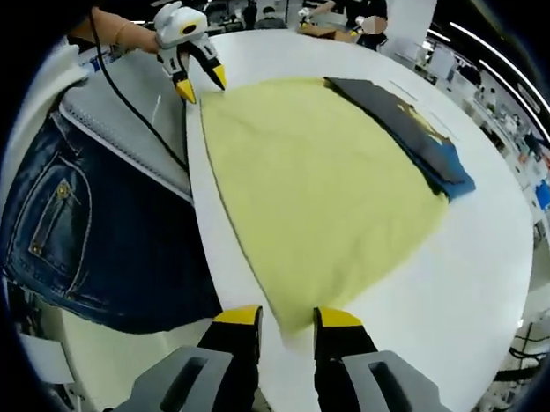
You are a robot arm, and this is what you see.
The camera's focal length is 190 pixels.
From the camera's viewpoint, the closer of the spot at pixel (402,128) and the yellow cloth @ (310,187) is the yellow cloth @ (310,187).
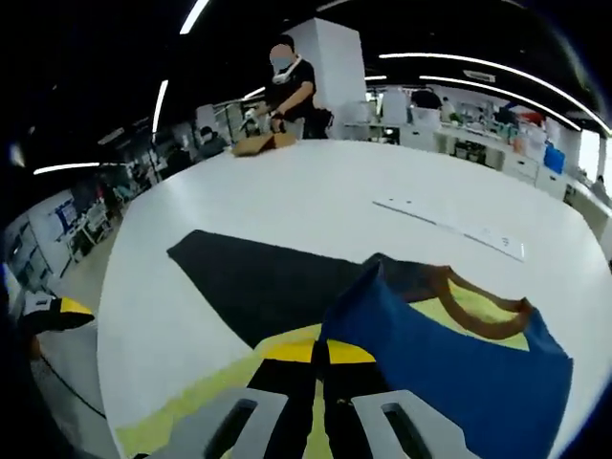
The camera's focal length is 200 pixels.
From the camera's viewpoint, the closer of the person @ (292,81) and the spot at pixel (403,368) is the spot at pixel (403,368).
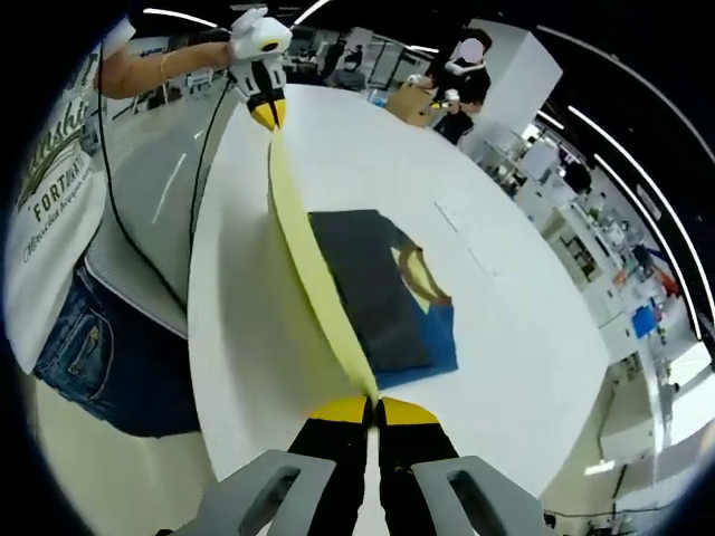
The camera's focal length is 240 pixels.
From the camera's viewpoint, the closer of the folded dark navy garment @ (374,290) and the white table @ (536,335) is the folded dark navy garment.
